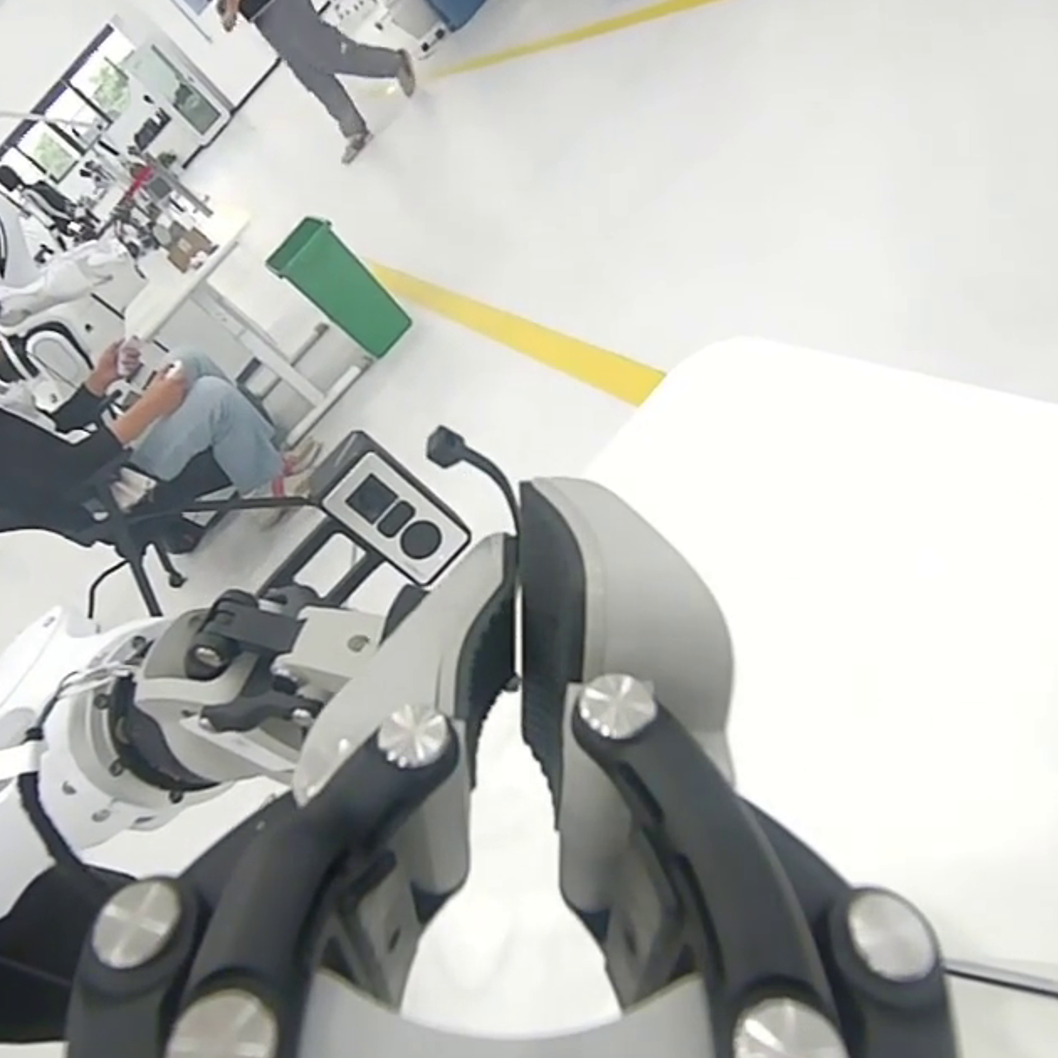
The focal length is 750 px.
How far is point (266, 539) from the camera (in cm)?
240.1
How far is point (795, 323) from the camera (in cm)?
152.4
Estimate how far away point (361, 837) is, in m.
0.08
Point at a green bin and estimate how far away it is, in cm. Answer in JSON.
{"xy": [309, 261], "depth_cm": 254.7}
